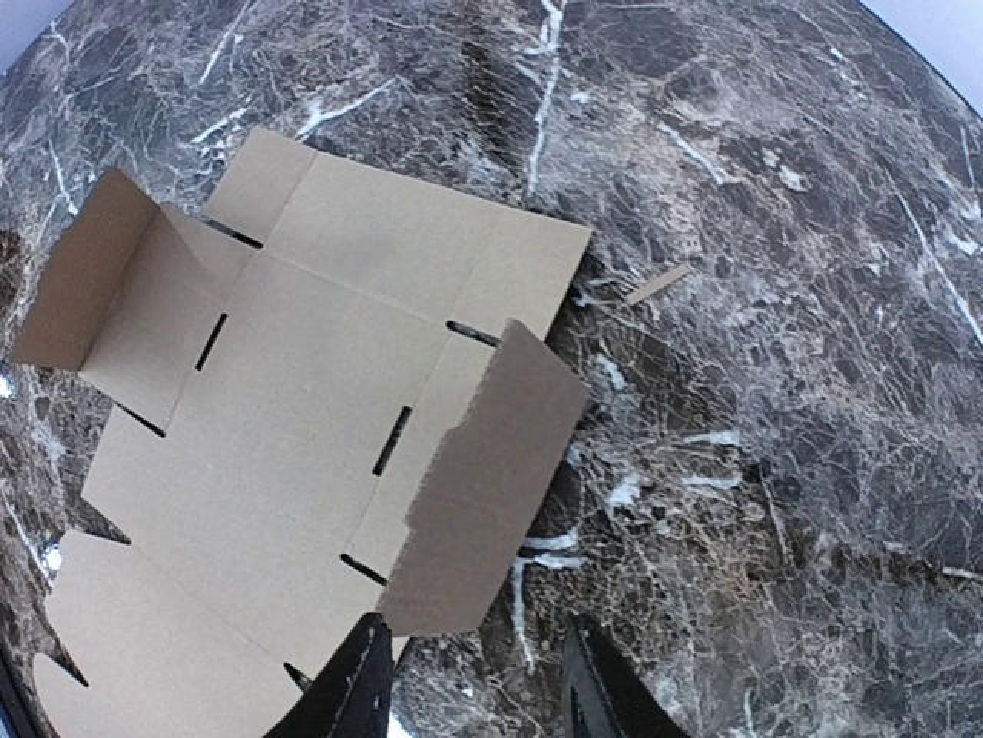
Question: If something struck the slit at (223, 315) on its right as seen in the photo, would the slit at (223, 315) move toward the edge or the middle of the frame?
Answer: the edge

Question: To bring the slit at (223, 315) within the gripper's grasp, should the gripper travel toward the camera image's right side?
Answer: no

